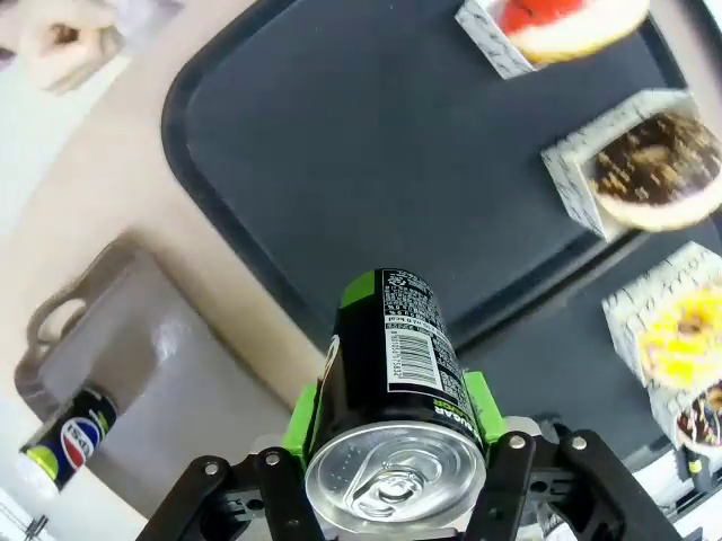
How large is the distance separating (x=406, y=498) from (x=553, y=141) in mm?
233

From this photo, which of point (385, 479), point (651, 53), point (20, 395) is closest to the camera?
point (385, 479)

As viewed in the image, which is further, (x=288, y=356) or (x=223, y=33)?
(x=288, y=356)

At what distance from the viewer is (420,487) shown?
4.00 inches

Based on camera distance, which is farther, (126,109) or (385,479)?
(126,109)

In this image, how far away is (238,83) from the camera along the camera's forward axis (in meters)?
0.234

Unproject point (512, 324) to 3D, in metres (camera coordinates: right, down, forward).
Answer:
(0.113, 0.036, 0.290)

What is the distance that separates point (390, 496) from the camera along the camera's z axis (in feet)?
0.334

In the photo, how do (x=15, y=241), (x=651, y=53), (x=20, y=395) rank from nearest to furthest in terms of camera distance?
(x=651, y=53) < (x=15, y=241) < (x=20, y=395)

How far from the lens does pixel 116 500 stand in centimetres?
42.1

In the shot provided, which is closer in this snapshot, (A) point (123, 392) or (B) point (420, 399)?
(B) point (420, 399)

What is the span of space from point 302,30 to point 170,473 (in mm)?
429

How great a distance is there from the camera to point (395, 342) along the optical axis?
127 millimetres

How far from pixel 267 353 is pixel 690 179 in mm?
305

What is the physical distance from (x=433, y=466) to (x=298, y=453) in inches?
1.57

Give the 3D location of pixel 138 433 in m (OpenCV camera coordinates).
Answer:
(-0.226, 0.160, 0.352)

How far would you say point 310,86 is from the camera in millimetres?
234

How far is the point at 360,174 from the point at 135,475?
1.344 ft

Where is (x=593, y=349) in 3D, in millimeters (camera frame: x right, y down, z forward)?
(192, 61, 297)

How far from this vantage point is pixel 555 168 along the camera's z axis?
232mm

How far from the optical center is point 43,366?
33.1cm

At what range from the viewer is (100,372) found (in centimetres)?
32.6

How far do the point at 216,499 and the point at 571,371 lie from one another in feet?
0.995
